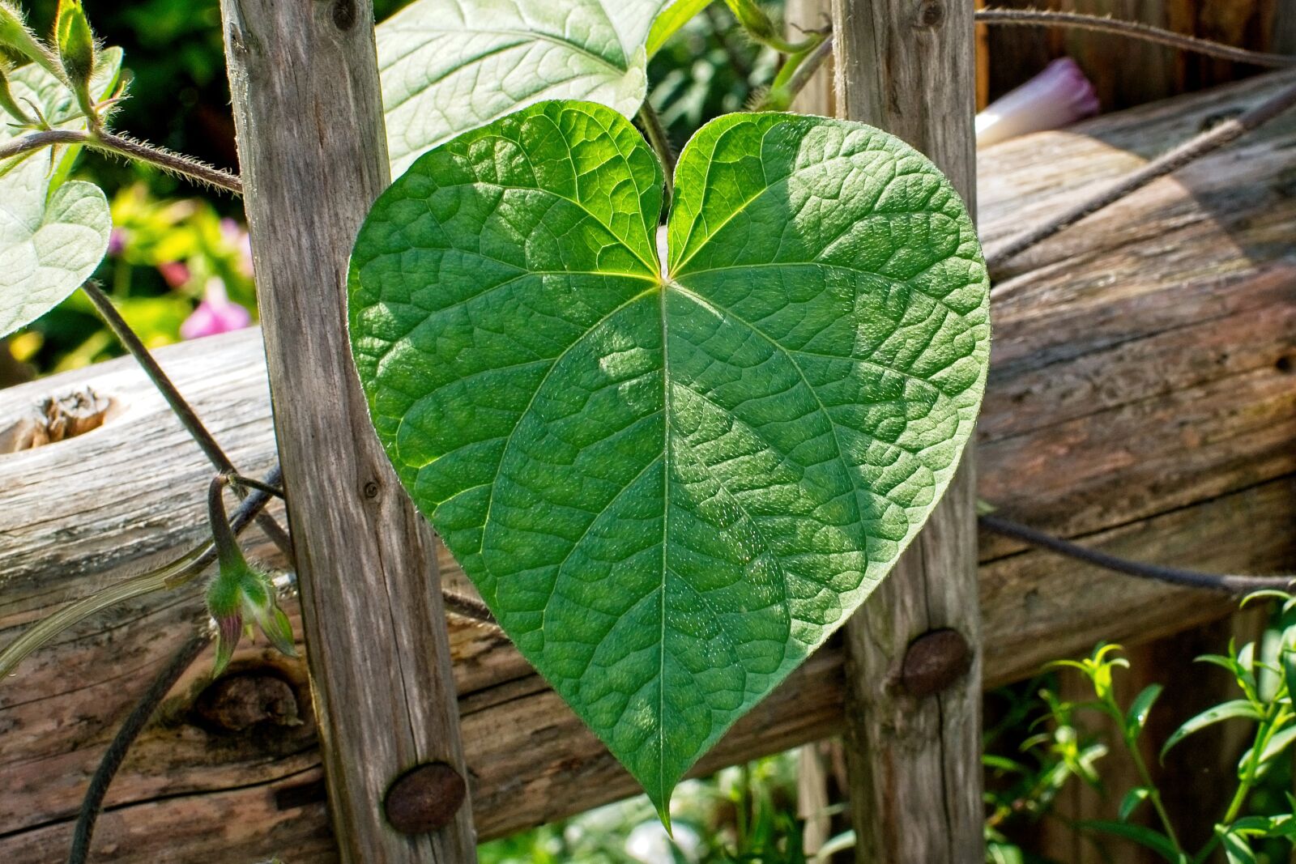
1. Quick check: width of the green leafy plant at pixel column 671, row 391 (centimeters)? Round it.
about 11 centimetres
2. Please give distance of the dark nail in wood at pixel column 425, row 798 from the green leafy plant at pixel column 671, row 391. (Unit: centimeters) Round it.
about 11 centimetres
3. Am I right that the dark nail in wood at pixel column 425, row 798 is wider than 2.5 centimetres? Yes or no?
no
